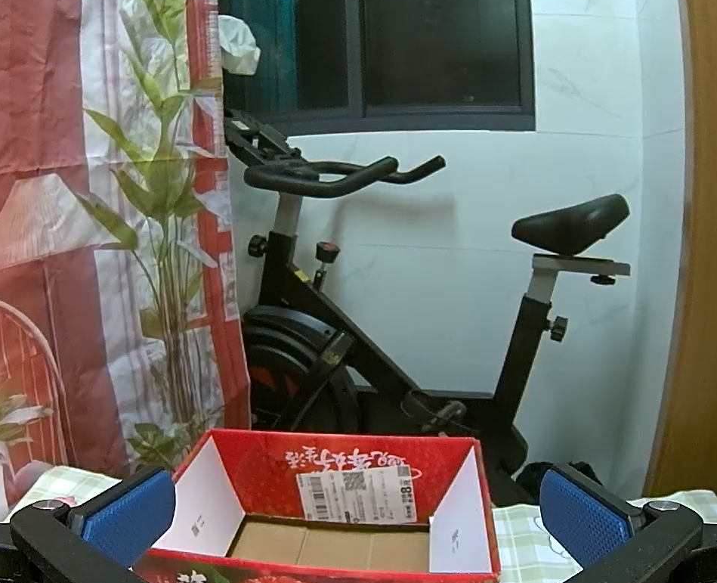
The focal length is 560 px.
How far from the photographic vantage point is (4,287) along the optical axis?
0.666 m

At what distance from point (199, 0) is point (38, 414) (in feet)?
2.734

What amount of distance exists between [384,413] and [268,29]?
1.232m

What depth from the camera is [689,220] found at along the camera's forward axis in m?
0.701

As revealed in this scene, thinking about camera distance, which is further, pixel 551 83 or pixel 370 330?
pixel 370 330

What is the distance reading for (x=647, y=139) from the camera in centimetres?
115.3

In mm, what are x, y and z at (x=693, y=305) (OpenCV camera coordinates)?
(482, 11, 712)

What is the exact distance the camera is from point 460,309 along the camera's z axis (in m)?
1.459

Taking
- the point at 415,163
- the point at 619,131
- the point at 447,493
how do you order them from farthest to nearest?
the point at 415,163, the point at 619,131, the point at 447,493

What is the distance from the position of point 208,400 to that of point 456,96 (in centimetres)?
102.0

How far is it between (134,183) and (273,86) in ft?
2.974

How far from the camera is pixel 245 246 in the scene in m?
1.346

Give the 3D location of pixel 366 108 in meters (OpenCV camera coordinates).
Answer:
(0.023, -0.527, 1.569)

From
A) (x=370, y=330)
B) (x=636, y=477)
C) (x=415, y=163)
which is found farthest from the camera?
(x=370, y=330)

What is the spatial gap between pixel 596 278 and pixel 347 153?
2.412ft

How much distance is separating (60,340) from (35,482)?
0.716 ft

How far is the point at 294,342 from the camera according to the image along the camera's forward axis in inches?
51.20

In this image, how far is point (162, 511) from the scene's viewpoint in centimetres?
11.4

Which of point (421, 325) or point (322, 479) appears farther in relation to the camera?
point (421, 325)

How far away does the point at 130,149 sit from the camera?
0.891 meters

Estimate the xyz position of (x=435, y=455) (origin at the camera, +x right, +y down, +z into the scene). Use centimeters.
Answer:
(8.4, 17.7, 59.1)

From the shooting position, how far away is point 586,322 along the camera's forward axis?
4.450ft
